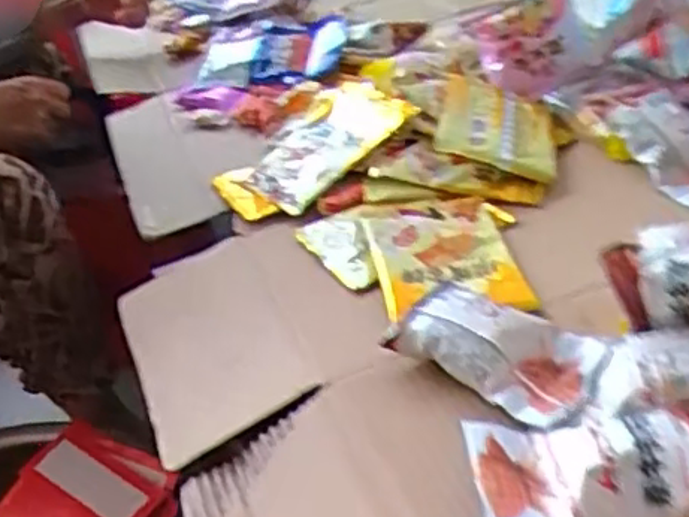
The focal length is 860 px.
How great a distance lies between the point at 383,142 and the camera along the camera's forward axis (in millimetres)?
789

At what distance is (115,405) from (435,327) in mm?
721

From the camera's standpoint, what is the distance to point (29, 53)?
4.023ft

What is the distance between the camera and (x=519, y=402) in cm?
50.3

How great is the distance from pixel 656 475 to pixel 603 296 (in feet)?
0.63

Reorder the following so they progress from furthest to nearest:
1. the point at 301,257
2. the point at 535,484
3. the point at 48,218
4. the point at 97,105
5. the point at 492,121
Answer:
the point at 97,105, the point at 48,218, the point at 492,121, the point at 301,257, the point at 535,484

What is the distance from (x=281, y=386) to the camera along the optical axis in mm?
576

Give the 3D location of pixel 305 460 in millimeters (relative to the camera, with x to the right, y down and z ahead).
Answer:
(-24, 125, 527)

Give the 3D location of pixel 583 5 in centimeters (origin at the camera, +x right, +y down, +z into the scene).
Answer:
(30.8, -32.6, 110.4)

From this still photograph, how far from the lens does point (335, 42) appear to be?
3.275 ft

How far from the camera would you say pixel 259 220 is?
0.76 meters

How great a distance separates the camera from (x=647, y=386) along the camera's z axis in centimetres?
48.5

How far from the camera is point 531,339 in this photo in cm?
53.9

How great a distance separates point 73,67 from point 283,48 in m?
0.38

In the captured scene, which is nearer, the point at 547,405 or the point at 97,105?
the point at 547,405

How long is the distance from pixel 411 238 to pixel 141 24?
629mm

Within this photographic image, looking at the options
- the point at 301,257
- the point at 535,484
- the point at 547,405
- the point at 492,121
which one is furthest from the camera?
the point at 492,121

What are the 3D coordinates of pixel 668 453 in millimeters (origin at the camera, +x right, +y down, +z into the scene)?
(169, 101, 443)

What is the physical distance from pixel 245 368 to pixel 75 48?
0.77 meters

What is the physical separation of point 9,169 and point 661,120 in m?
0.63

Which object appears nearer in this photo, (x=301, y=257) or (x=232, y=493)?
(x=232, y=493)

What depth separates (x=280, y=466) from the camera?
0.53 metres

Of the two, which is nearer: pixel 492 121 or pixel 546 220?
pixel 546 220
